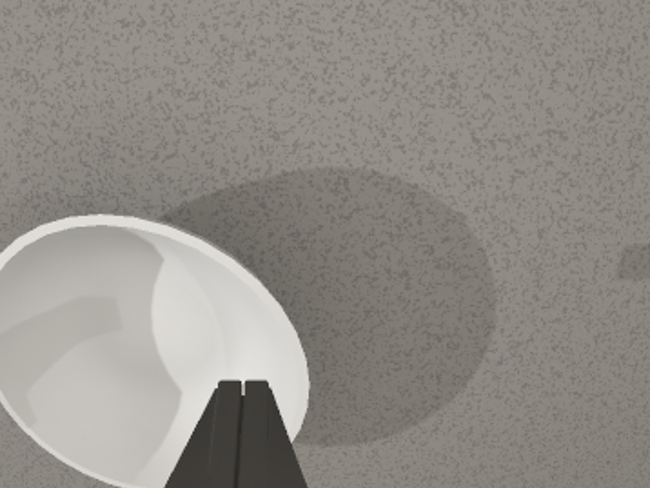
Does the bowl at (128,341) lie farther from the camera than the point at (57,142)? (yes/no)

yes

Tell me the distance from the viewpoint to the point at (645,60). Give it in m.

0.158 metres

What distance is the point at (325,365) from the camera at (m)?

0.202 metres

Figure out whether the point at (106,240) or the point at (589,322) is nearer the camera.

the point at (106,240)

